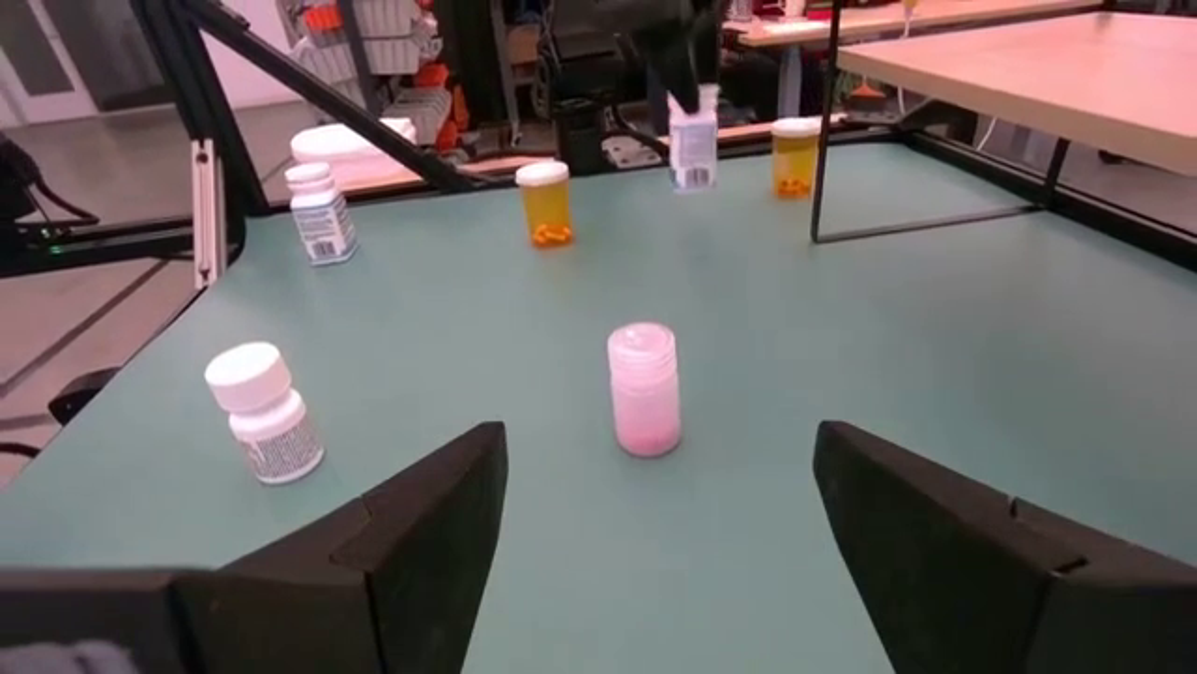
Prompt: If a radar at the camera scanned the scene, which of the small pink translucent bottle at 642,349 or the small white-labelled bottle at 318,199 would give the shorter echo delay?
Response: The small pink translucent bottle

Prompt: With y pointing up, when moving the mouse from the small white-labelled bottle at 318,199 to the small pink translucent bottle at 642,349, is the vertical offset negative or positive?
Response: Negative

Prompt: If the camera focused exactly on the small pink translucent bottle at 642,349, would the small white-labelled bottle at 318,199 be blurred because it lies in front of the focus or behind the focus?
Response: Behind the focus

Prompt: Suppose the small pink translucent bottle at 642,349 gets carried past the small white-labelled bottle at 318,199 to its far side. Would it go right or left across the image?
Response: Left

